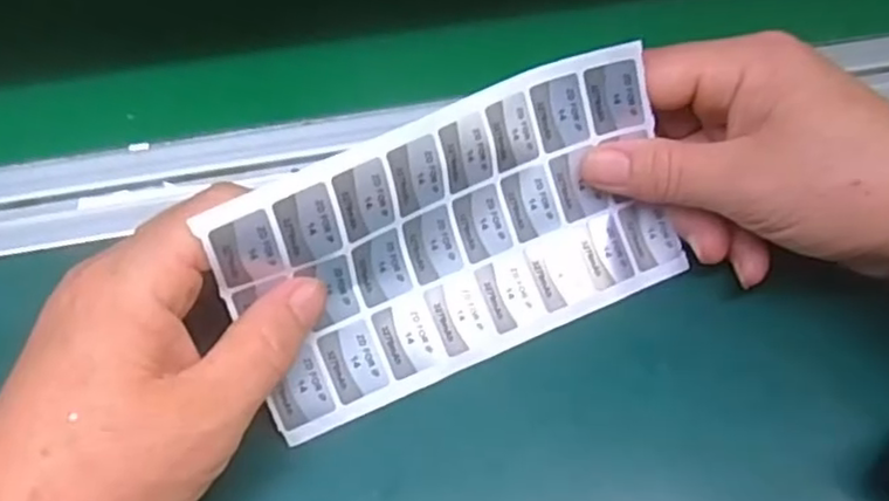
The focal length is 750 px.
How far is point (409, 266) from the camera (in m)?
0.248
